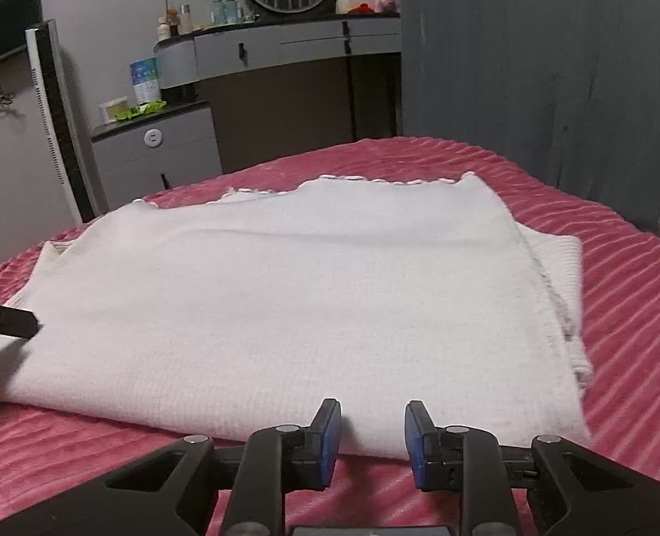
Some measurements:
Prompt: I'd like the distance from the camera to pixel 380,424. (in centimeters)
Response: 15 cm.

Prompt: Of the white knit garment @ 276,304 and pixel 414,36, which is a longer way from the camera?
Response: Pixel 414,36.

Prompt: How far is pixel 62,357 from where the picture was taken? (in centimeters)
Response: 21 cm.

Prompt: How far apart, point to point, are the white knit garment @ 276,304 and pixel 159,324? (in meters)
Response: 0.07 m.

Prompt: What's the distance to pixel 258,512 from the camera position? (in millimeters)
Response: 60 mm.

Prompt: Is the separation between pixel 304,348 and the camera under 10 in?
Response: Yes.

